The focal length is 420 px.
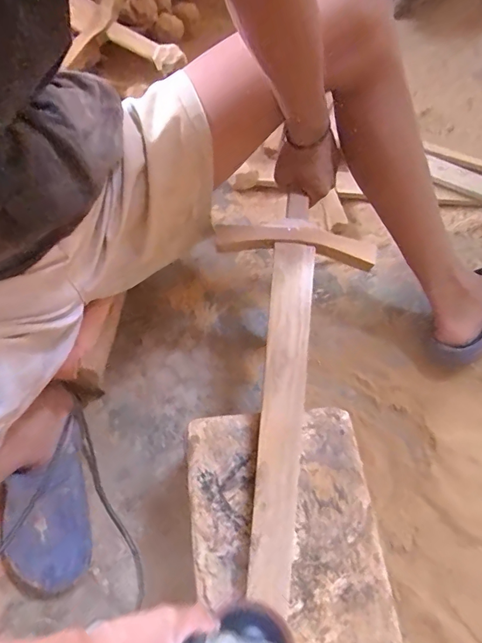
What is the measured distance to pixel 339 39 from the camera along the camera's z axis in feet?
1.912

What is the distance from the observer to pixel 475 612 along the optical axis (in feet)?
1.946

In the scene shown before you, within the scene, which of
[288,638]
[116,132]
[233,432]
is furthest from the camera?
[233,432]

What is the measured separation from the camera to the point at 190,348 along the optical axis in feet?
2.477

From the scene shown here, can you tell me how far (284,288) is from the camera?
56.2cm

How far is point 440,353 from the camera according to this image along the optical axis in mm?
731

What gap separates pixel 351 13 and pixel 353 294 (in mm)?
454

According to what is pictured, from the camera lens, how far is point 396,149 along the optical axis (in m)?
0.566

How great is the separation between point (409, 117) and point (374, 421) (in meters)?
0.474

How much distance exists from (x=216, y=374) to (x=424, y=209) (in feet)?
1.352

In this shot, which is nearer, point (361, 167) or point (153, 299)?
point (361, 167)

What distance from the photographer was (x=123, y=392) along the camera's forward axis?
0.731m

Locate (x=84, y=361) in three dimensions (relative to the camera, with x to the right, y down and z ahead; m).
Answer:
(-0.204, 0.052, 0.543)

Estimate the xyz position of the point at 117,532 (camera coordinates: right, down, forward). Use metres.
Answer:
(-0.184, 0.312, 0.618)

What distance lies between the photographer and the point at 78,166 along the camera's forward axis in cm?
40.4

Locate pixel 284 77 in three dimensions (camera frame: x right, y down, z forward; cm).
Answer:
(4.9, -27.3, 46.8)

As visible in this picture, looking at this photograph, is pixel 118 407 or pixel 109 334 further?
pixel 118 407

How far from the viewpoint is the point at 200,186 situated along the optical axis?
1.756ft

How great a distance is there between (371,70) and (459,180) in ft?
1.432

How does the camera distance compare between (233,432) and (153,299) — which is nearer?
(233,432)

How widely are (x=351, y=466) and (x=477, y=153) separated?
939mm

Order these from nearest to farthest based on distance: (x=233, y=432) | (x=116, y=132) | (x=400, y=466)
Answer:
(x=116, y=132) → (x=233, y=432) → (x=400, y=466)

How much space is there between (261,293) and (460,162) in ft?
1.713
